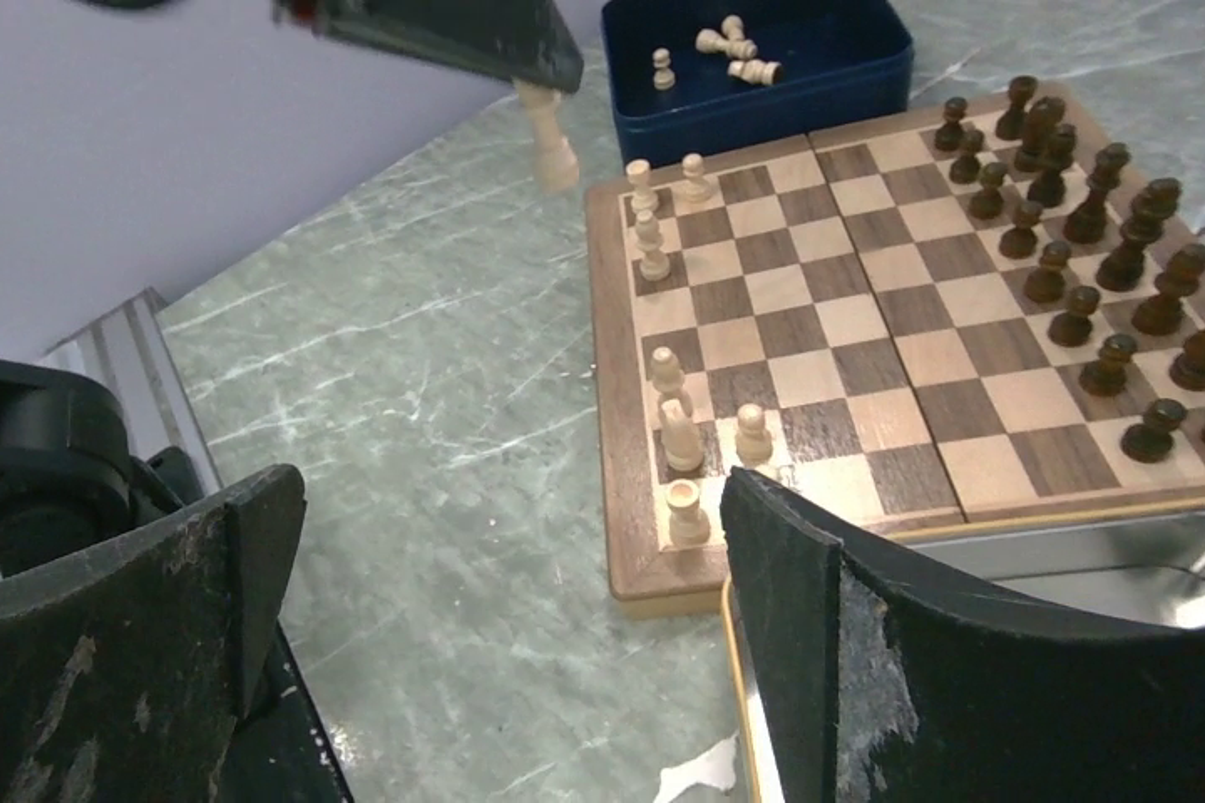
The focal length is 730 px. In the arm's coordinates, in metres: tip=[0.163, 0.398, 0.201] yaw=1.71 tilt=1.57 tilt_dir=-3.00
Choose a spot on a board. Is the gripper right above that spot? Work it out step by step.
Board: pixel (837, 310)
Going straight down, the gripper lands at: (649, 743)
Offset right in the picture ≈ 0.117 m
Offset up in the picture ≈ 0.187 m
Picture right, in the arm's axes = (cos(yaw), sin(yaw)) = (cos(1.71), sin(1.71)) = (-0.139, 0.990)
Picture up, in the arm's axes = (-sin(yaw), cos(yaw)) = (-0.990, -0.139)
Move = offset right × picture right + offset up × picture up = 0.117 × (-0.139, 0.990) + 0.187 × (-0.990, -0.139) = (-0.201, 0.090) m
Target = tip + move = (0.163, 0.398) + (-0.201, 0.090) = (-0.038, 0.488) m
Length of the move = √((-0.201)² + 0.090²) = 0.220 m
Lined up (within 0.02 m)? 0.220 ≥ 0.02, so no
